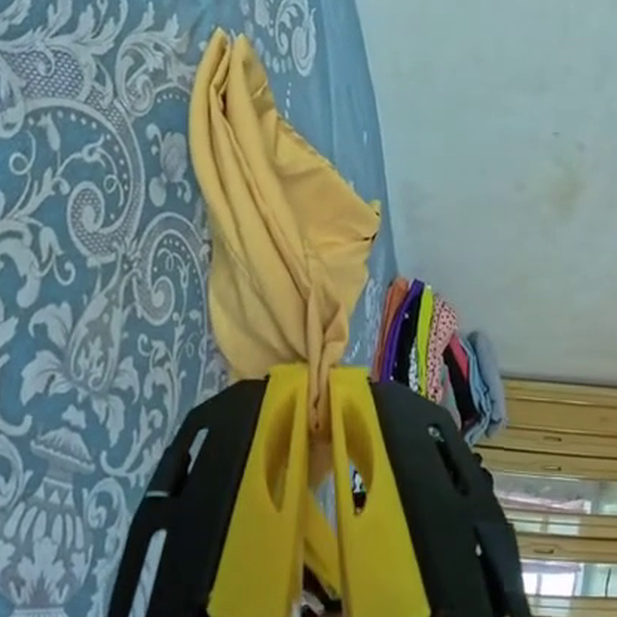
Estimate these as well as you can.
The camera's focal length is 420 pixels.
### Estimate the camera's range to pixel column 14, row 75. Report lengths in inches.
About 5.7 inches.

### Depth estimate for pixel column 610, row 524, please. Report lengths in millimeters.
About 1329 millimeters.

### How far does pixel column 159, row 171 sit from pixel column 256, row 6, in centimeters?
About 23.3 centimeters.

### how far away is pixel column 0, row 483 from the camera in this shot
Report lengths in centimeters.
About 14.0 centimeters.

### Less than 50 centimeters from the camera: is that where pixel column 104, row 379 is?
Yes.

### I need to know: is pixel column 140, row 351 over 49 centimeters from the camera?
No.

